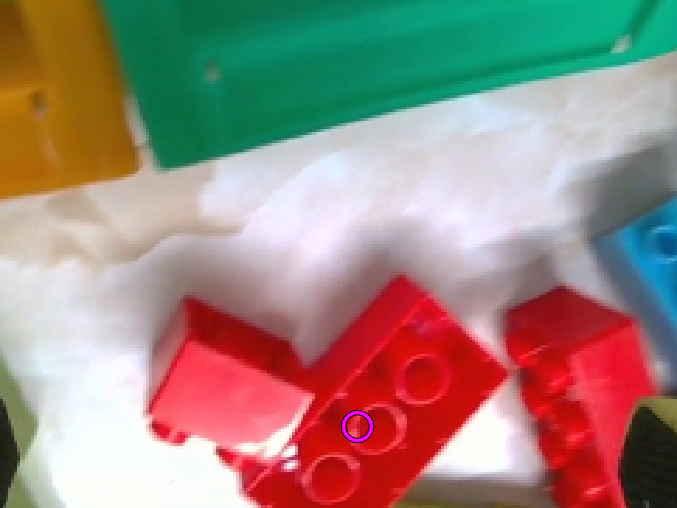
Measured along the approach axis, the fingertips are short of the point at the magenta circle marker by two inches.
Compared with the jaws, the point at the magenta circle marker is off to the right.
